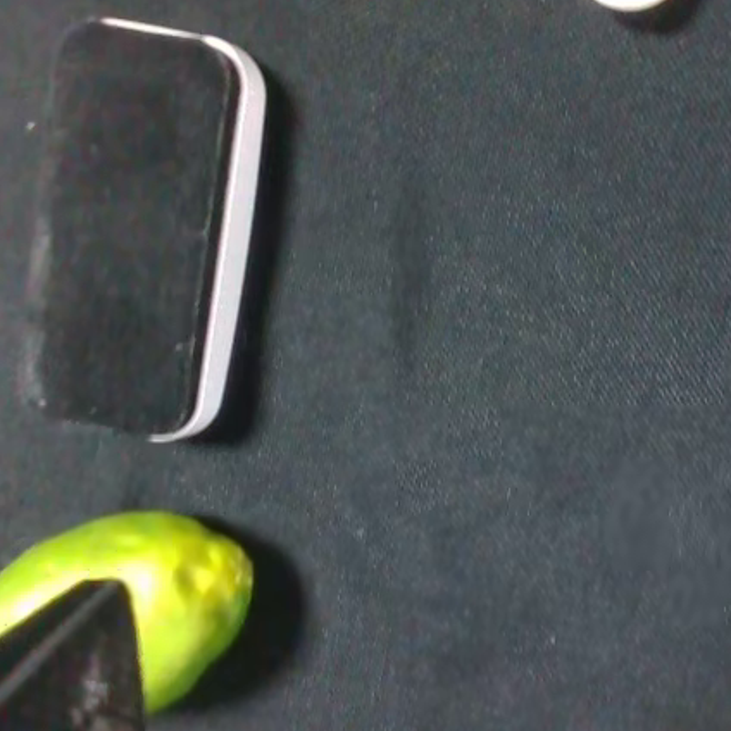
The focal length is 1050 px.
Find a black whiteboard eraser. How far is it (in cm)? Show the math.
Location: (140, 249)
Opposite edges: (121, 430), (167, 28)
Apparent span = √((167 - 121)² + (430 - 28)²) = 405 px
Physical span ≈ 12.4 cm
Depth = focal length × physical span / apparent span = 1050 × 12.4 / 405 = 32.1 cm
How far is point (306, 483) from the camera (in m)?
0.362
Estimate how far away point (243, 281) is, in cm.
35.5
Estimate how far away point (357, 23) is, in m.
0.343
